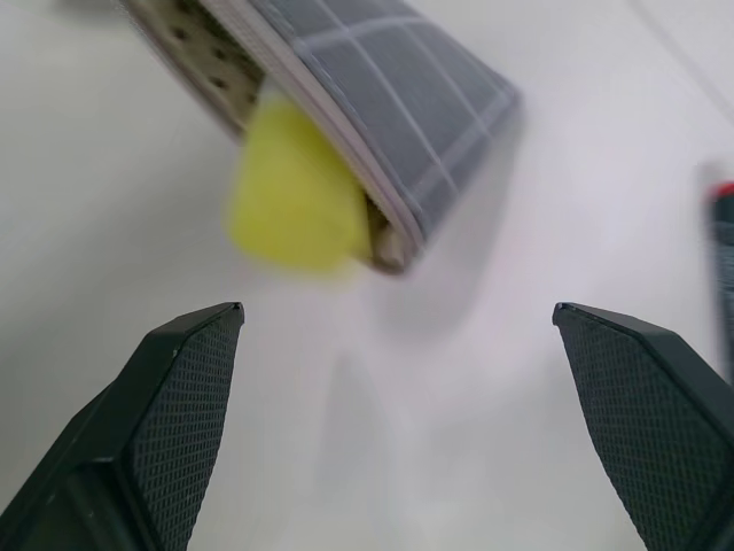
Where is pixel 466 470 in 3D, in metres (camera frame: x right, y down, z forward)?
(0.037, 0.069, 0.158)

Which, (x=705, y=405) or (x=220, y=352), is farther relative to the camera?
(x=220, y=352)

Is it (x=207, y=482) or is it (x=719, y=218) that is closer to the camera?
(x=207, y=482)

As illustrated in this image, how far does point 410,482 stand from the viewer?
6.11 inches

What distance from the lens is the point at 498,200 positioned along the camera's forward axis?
0.613 ft

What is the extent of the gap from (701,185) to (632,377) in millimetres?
189

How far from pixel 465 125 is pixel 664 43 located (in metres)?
0.15

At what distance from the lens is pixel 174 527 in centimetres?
6.5

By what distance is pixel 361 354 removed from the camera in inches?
6.33

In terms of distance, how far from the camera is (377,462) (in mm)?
154

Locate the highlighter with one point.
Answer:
(293,195)

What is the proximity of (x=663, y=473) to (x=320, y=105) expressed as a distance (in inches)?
3.67

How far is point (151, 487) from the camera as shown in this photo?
0.06 m

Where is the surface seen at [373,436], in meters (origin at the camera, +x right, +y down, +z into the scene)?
(0.004, 0.056, 0.156)

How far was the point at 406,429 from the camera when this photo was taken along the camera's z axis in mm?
159

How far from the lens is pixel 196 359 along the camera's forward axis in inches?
3.00

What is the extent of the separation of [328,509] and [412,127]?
0.12 m

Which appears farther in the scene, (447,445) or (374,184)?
(447,445)
